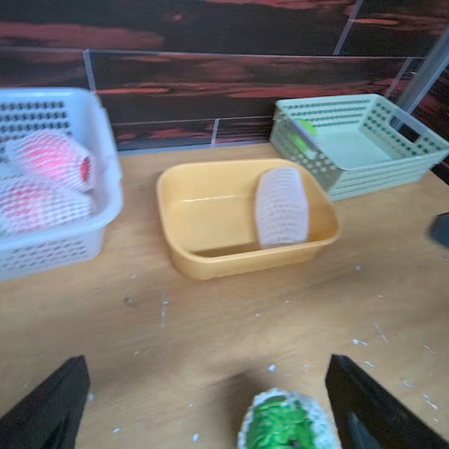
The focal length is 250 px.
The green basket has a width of 31.5 centimetres.
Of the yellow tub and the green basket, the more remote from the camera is the green basket.
